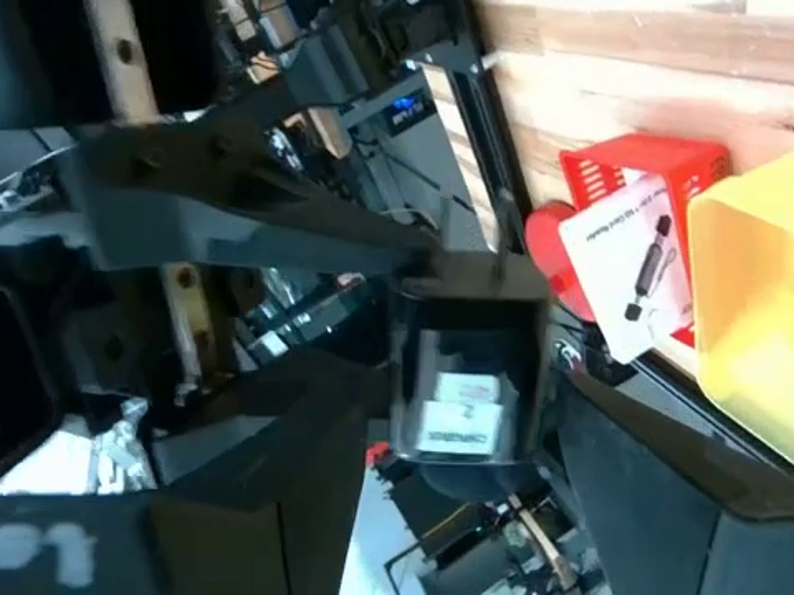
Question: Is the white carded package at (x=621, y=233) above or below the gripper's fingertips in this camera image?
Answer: above

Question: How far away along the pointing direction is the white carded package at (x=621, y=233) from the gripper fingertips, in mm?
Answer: 259 mm

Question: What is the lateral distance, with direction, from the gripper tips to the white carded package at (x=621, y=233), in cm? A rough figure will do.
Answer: right: 13 cm

